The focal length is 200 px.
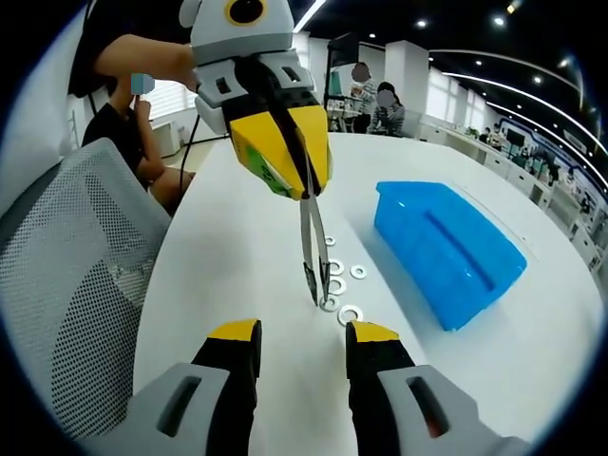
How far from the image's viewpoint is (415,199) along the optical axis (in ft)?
0.750

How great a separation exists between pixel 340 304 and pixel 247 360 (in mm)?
96

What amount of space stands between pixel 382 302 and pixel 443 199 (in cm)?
18.0

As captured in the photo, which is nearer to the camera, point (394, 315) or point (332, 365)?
point (332, 365)

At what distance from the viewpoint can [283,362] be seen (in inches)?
4.36

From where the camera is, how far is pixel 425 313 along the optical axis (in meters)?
0.137

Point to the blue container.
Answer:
(446, 247)

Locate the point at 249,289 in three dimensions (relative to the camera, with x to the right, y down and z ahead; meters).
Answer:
(-0.046, 0.047, 0.157)

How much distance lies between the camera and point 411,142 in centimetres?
71.1

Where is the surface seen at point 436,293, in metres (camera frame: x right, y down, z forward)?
(0.109, 0.051, 0.135)

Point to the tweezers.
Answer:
(306, 233)

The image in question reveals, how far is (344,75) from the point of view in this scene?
140.6 centimetres

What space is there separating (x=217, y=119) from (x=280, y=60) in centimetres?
7.4

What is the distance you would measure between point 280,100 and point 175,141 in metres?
4.301

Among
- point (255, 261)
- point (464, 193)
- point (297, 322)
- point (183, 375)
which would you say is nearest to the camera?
point (183, 375)

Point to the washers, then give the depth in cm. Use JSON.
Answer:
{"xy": [335, 284], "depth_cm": 16.4}

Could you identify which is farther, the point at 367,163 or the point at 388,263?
the point at 367,163

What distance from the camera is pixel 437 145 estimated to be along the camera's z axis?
2.625ft

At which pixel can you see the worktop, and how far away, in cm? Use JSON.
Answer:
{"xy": [218, 266], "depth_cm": 17.4}

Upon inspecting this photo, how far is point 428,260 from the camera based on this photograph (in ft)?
0.471

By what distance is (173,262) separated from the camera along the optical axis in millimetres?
172
